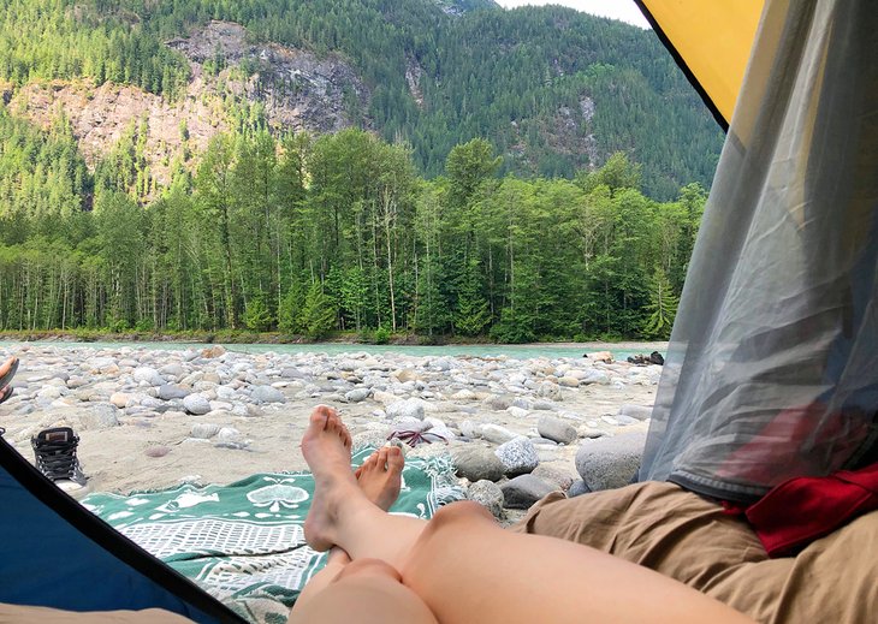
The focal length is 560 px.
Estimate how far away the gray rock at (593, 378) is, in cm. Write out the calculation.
Edge pixels: (580, 379), (610, 378)
Actual span ~ 31.2 cm
Apparent span = sqrt((610 - 580)**2 + (379 - 378)**2) = 30 px
Distance from the camera = focal length * actual span / apparent span = 560 * 31.2 / 30 = 582.4 cm
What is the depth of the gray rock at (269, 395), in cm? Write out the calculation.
Edge pixels: (249, 395), (285, 397)
Actual span ~ 27.9 cm
Apparent span = sqrt((285 - 249)**2 + (397 - 395)**2) = 36 px
Distance from the camera = focal length * actual span / apparent span = 560 * 27.9 / 36 = 434.0 cm
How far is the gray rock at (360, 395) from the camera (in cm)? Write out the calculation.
Edge pixels: (345, 398), (372, 391)
Actual span ~ 22.5 cm
Apparent span = sqrt((372 - 345)**2 + (398 - 391)**2) = 28 px
Distance from the camera = focal length * actual span / apparent span = 560 * 22.5 / 28 = 450.0 cm
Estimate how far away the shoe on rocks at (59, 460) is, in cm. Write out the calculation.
Edge pixels: (57, 426), (70, 494)
Actual span ~ 23.3 cm
Apparent span = sqrt((70 - 57)**2 + (494 - 426)**2) = 69 px
Distance from the camera = focal length * actual span / apparent span = 560 * 23.3 / 69 = 189.1 cm
